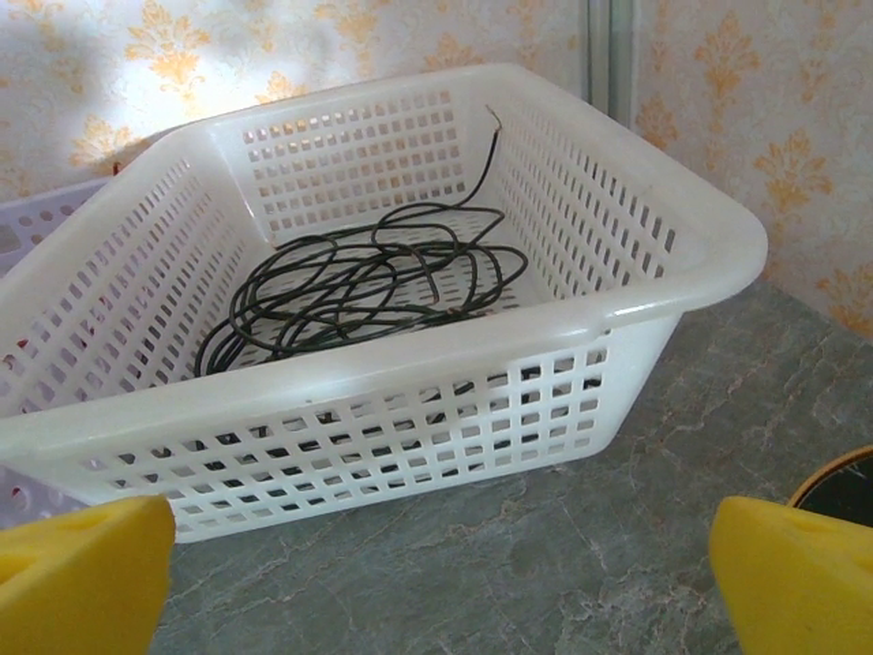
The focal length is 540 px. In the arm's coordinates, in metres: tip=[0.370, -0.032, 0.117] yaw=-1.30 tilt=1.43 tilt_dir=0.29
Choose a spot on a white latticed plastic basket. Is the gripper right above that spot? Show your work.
White latticed plastic basket: pixel (411, 345)
Spot straight below the gripper: below the image
Error right in the image ≈ -0.008 m
Error up in the image ≈ 0.049 m
Image right, in the arm's axes = (cos(yaw), sin(yaw)) = (cos(-1.30), sin(-1.30)) = (0.267, -0.964)
Image up, in the arm's axes = (-sin(yaw), cos(yaw)) = (0.964, 0.267)
Move = error right * image right + error up * image up = -0.008 * (0.267, -0.964) + 0.049 * (0.964, 0.267) = (0.045, 0.021) m
Target = tip + move = (0.370, -0.032) + (0.045, 0.021) = (0.415, -0.011) m
Length of the move = sqrt(0.045^2 + 0.021^2) = 0.050 m
Lined up (within 0.02 m)? 0.050 >= 0.02, so no
